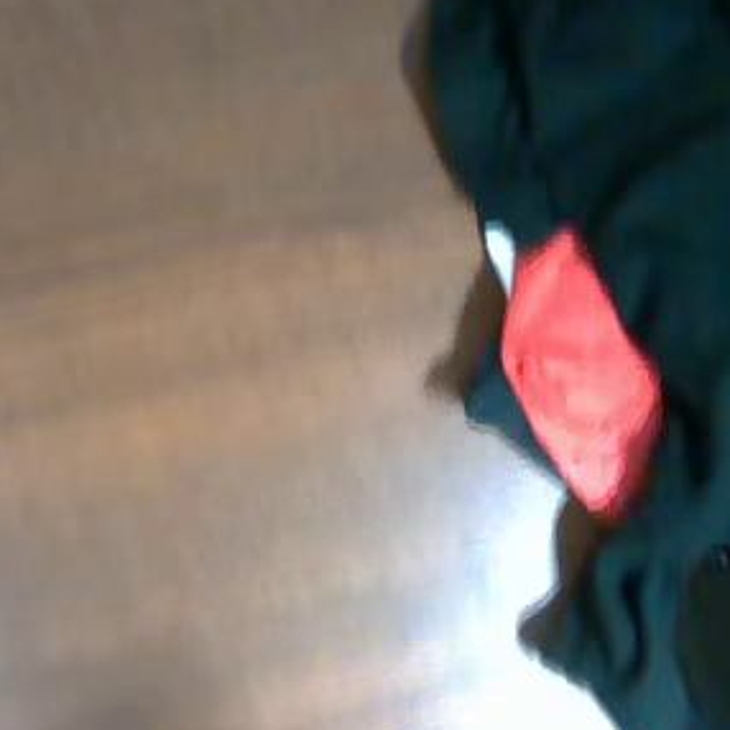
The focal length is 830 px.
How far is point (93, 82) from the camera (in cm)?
44.8
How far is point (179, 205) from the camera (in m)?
0.445
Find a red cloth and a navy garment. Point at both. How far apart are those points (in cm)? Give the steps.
Red cloth: pixel (583, 373), depth ~ 42.2 cm
Navy garment: pixel (700, 100), depth ~ 42.0 cm
Difference in the image plane ~ 15.1 cm
Depth difference = 42.2 - 42.0 = 0.2 cm
Distance = sqrt(difference in the image plane**2 + depth difference**2) = sqrt(15.1**2 + 0.2**2) = 15.1 cm
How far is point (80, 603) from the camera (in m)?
0.429
